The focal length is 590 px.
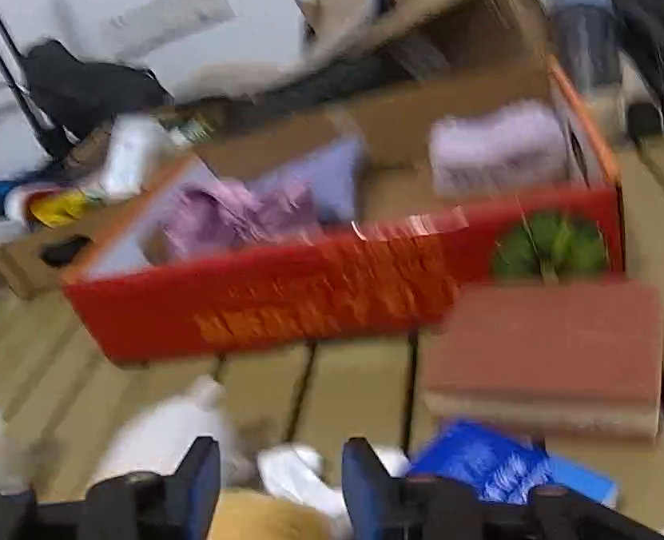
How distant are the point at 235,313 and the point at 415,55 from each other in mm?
404

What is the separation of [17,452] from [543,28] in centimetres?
61.2

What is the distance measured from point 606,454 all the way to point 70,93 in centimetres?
89.2

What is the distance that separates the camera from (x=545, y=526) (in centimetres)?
7.7

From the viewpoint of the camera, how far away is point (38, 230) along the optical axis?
0.52 metres

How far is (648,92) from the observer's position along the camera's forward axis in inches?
17.88

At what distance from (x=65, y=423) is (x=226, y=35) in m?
0.84

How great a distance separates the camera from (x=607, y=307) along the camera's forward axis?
23.5 cm

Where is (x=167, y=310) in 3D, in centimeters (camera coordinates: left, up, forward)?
(9.5, -2.3, 33.4)

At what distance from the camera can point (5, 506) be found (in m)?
0.07

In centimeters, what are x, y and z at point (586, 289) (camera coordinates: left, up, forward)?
(-11.4, -0.7, 24.8)

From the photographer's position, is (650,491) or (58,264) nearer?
(650,491)

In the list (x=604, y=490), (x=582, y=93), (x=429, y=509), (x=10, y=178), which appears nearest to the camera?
(x=429, y=509)

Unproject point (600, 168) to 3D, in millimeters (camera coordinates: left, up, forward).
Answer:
(-134, 51, 272)

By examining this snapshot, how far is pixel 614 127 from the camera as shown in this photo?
17.90 inches

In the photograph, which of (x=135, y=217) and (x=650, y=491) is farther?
(x=135, y=217)

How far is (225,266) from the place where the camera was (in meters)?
0.30

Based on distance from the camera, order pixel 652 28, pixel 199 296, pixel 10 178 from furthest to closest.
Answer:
pixel 10 178 > pixel 652 28 > pixel 199 296

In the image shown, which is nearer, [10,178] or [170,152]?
[170,152]

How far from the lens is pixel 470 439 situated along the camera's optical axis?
0.21m

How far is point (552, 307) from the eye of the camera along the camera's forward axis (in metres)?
0.25

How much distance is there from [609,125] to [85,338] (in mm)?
468

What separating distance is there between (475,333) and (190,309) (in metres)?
0.16
